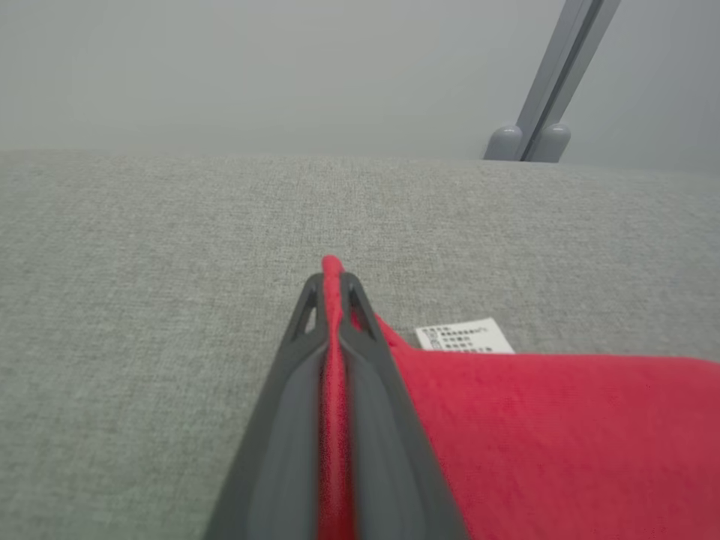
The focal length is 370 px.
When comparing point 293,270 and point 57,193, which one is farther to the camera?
point 57,193

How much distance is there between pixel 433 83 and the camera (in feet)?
1.436

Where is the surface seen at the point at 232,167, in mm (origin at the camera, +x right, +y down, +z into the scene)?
(-73, -58, 203)

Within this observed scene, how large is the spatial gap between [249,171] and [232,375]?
0.124 m

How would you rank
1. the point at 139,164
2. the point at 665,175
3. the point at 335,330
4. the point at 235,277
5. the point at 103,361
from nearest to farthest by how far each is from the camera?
1. the point at 335,330
2. the point at 103,361
3. the point at 235,277
4. the point at 139,164
5. the point at 665,175

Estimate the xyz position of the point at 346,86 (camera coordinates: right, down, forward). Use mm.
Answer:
(-17, -226, 442)

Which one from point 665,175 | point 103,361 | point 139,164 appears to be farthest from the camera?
point 665,175

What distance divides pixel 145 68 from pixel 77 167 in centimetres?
32.1

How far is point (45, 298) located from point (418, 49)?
1.386ft

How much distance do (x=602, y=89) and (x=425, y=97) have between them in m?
0.223

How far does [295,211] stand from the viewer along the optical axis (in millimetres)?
176

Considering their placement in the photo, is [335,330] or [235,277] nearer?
[335,330]

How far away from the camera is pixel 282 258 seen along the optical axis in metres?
0.153

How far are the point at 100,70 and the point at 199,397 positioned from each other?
0.519m

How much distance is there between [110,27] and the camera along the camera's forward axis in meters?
0.393

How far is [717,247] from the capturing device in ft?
0.563

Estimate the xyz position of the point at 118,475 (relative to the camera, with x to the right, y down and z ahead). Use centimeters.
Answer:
(-6.5, 5.6, 9.5)

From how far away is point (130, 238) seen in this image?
0.157m

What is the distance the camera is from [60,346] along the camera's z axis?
0.119m

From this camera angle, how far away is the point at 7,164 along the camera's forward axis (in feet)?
0.653

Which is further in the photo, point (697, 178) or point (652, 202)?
point (697, 178)

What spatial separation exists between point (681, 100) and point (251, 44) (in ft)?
1.767

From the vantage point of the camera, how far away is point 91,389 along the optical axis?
0.360 ft
